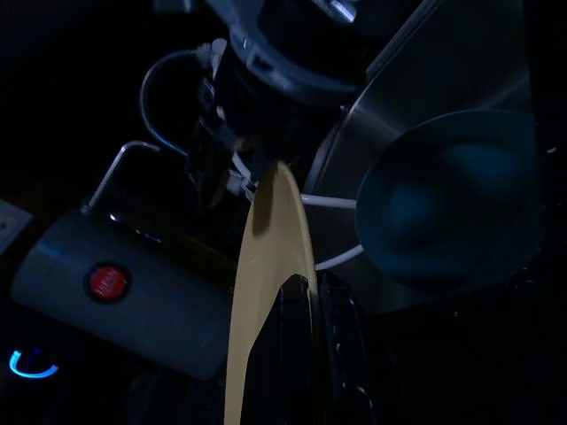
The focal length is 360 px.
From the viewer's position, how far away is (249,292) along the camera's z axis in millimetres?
229

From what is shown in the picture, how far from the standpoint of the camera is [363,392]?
63 millimetres

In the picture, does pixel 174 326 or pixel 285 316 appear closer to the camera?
pixel 285 316

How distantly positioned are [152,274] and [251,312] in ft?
0.844

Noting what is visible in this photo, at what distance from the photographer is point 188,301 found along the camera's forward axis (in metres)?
0.449

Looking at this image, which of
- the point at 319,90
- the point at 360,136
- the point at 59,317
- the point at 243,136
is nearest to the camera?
the point at 319,90

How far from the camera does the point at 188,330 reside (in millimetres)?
439

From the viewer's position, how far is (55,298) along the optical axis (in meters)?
0.406

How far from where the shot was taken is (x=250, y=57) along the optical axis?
6.20 inches

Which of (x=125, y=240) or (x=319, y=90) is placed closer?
(x=319, y=90)

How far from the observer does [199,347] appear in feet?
1.448

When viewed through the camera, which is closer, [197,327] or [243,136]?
[243,136]

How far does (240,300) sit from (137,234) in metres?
0.302

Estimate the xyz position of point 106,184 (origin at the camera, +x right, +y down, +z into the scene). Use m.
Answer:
(-0.222, -0.033, 0.448)

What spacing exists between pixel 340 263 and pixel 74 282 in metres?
0.328

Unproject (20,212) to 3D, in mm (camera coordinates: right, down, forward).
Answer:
(-374, 3, 508)

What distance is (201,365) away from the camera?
0.443 m

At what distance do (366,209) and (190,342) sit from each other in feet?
0.873

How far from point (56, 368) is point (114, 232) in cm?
21.7

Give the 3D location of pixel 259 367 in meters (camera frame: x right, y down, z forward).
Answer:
(-0.005, 0.030, 0.069)

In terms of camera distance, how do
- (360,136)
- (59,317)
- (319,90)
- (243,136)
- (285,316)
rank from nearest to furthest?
(285,316) < (319,90) < (243,136) < (59,317) < (360,136)

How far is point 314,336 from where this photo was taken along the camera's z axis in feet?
0.258

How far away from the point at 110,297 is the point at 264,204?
0.307 m
